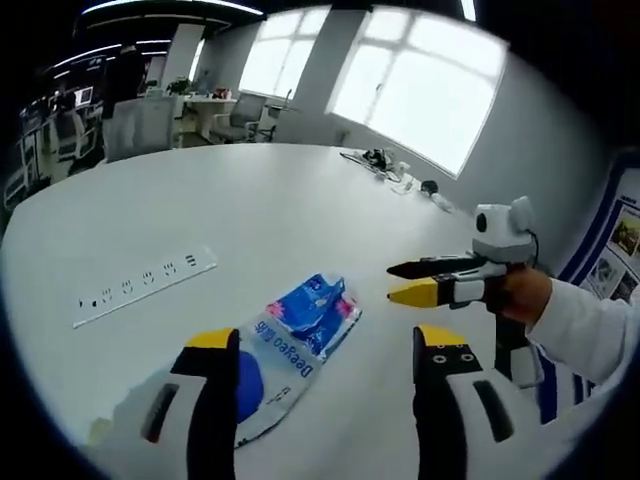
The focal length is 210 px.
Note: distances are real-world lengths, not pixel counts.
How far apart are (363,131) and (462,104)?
1.150m

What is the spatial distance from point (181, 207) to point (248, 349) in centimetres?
34.9

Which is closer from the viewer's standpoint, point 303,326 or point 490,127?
point 303,326

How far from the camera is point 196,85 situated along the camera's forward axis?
11.515 ft

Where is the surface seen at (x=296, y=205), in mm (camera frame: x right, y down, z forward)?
(-80, -87, 552)

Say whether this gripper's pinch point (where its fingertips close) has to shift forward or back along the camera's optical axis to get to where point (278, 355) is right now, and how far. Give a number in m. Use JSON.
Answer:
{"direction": "forward", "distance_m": 0.089}

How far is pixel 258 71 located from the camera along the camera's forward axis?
2773 mm

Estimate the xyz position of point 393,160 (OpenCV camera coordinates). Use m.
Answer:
(0.475, -0.552, 1.373)

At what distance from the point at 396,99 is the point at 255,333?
7.828ft

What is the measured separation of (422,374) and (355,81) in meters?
2.716

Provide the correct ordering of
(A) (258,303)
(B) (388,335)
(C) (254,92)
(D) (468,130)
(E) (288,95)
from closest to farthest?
(A) (258,303)
(B) (388,335)
(D) (468,130)
(E) (288,95)
(C) (254,92)

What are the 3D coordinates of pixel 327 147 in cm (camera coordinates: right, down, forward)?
(0.7, -58.2, 126.7)

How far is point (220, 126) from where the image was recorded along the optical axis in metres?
2.276

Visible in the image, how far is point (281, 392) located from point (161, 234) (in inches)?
13.35

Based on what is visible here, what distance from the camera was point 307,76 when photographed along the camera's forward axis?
2.231 meters

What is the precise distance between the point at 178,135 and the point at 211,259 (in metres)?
4.297

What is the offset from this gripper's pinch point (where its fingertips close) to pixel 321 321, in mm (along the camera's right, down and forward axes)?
(-5, 72, 170)

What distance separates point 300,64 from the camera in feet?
7.567

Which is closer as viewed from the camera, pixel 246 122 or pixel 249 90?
pixel 246 122

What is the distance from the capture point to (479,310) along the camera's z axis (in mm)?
454

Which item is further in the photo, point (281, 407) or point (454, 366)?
point (281, 407)

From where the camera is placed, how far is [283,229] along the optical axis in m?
0.450

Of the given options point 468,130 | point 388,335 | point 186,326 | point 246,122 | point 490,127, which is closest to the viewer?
point 186,326

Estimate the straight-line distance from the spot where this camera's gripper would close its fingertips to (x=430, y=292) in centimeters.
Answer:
11.0

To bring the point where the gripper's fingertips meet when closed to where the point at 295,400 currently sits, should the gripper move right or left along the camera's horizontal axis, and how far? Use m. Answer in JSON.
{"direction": "left", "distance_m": 0.035}

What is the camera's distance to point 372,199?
0.781m

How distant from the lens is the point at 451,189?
176.7 cm
